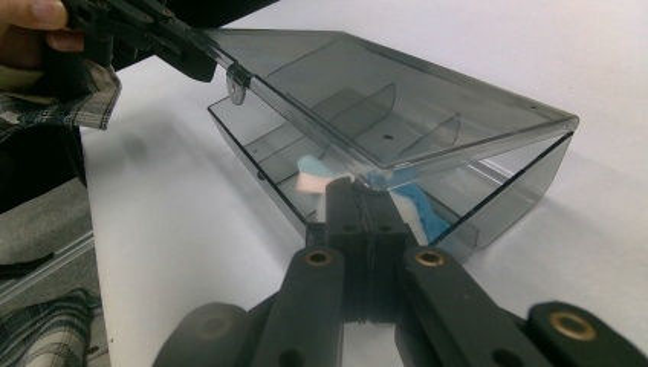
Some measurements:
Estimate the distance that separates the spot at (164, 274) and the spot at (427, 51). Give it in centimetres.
28.7 centimetres

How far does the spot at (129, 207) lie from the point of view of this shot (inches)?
9.9 inches

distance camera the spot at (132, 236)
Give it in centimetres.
22.9 centimetres

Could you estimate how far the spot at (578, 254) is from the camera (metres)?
0.154 metres

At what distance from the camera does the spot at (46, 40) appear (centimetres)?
23.3 centimetres

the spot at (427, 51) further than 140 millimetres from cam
Yes

